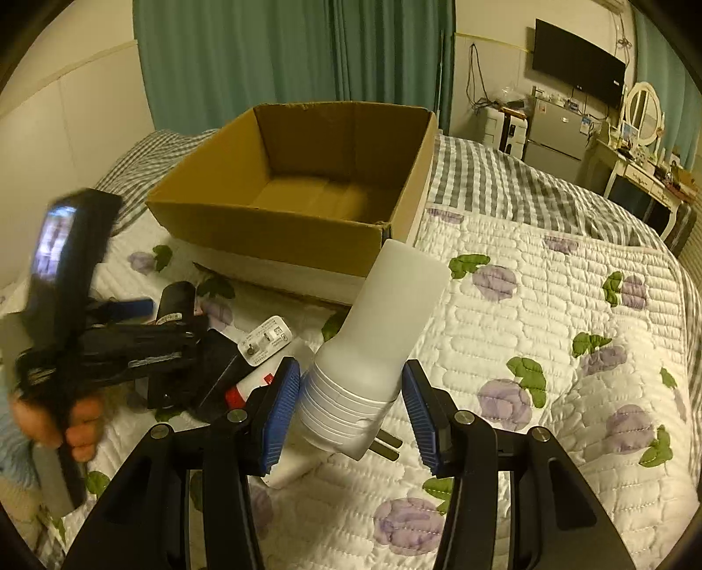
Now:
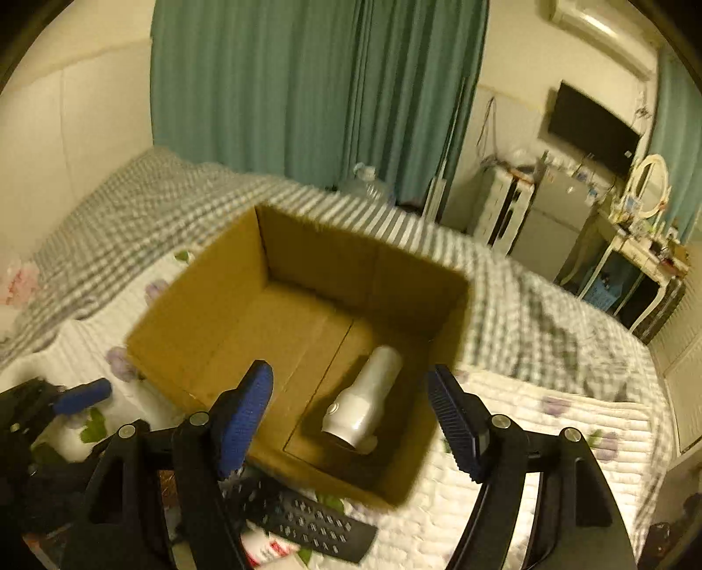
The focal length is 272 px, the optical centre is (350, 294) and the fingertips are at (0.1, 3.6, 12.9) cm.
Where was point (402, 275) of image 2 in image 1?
[378, 128]
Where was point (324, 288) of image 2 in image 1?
[318, 168]
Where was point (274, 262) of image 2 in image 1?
[274, 159]
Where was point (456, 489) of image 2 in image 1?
[476, 314]
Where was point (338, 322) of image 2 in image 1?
[334, 190]
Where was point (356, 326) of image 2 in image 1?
[348, 190]
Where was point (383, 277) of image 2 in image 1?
[363, 135]
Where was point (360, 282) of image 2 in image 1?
[345, 149]
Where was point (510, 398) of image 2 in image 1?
[509, 235]
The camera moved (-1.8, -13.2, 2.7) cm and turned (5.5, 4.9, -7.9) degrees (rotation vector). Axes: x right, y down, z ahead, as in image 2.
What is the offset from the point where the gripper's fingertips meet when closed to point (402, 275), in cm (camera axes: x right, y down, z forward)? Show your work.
Same point in image 1: (378, 128)
Lens distortion: too large to triangulate
Estimated depth ≈ 23.8 cm
Right of the camera = (x - centre x) × depth / focal length = (402 - 350) × 23.8 / 272 = 4.6 cm
Down from the camera = (y - centre y) × depth / focal length = (275 - 294) × 23.8 / 272 = -1.7 cm
Offset = (right, down, depth) - fingertips = (4.6, -1.7, 23.8) - (0.1, 3.6, 12.9) = (4.5, -5.3, 10.9) cm
Would the fingertips close on that exact spot? no
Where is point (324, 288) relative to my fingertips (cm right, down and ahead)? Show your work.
Same point in image 1: (318, 168)
Lens distortion: too large to triangulate
Estimated depth ≈ 29.8 cm
Right of the camera = (x - centre x) × depth / focal length = (324 - 350) × 29.8 / 272 = -2.8 cm
Down from the camera = (y - centre y) × depth / focal length = (288 - 294) × 29.8 / 272 = -0.7 cm
Offset = (right, down, depth) - fingertips = (-2.8, -0.7, 29.8) - (0.1, 3.6, 12.9) = (-2.9, -4.3, 16.9) cm
Would the fingertips close on that exact spot? no
